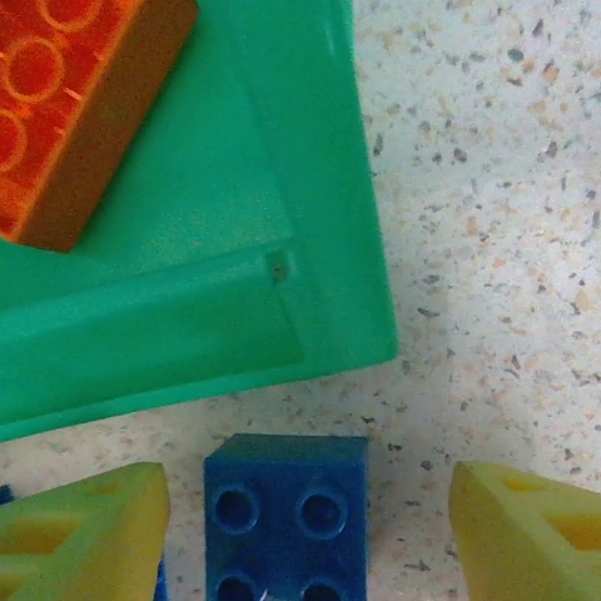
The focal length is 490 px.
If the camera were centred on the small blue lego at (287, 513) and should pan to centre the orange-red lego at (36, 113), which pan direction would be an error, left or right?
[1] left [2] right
2

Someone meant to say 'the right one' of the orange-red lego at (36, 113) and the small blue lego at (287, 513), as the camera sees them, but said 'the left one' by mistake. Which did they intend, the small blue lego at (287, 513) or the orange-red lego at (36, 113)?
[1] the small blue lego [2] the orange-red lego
1

